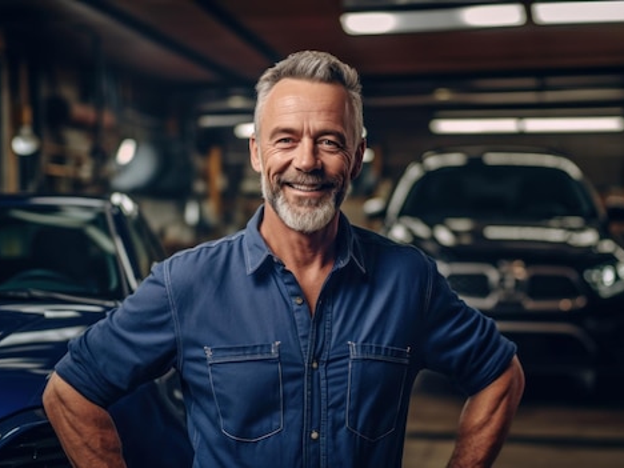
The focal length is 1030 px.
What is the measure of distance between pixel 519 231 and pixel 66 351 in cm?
492

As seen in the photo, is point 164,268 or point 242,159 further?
point 242,159

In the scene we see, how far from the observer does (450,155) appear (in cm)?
855

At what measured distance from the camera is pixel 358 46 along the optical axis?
13.6 m

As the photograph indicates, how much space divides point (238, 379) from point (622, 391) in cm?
589

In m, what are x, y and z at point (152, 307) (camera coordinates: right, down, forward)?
(-0.34, 0.16, 2.20)

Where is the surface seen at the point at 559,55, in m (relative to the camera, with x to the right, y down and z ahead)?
(3.43, -2.48, 14.37)

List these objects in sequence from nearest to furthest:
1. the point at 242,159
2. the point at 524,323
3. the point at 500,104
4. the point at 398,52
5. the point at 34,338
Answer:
the point at 34,338
the point at 524,323
the point at 398,52
the point at 500,104
the point at 242,159

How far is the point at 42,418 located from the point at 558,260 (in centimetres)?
494

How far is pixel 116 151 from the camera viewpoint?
486 inches

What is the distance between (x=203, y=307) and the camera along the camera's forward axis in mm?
2191

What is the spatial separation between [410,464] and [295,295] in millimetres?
3463

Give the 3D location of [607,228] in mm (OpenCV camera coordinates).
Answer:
(2196, -40, 7707)

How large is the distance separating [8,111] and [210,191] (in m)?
9.29

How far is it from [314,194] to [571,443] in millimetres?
4297

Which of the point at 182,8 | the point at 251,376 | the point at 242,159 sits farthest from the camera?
the point at 242,159

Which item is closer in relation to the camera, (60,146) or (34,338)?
(34,338)

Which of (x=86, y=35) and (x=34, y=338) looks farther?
(x=86, y=35)

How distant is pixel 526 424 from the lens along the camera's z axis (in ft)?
21.4

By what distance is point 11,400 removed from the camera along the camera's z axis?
2829 mm

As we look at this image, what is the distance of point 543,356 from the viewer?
277 inches

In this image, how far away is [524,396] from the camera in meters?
7.58

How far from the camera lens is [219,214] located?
2073 centimetres
